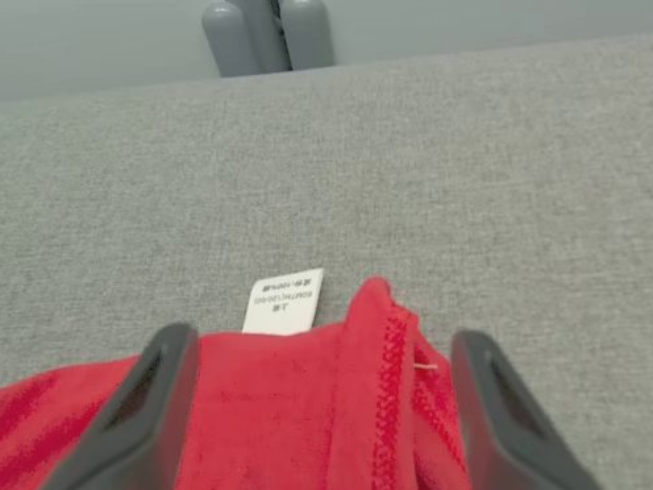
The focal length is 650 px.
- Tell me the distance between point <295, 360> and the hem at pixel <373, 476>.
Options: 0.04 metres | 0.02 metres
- 0.04 metres
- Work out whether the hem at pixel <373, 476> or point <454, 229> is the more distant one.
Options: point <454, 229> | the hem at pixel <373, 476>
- point <454, 229>
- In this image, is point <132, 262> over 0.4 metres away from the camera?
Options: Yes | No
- No
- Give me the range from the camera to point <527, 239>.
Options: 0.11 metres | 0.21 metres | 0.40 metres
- 0.21 metres
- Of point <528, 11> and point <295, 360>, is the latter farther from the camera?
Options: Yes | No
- No
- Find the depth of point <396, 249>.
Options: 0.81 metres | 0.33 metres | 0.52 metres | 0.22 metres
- 0.22 metres
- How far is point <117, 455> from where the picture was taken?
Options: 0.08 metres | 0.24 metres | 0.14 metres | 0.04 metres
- 0.08 metres
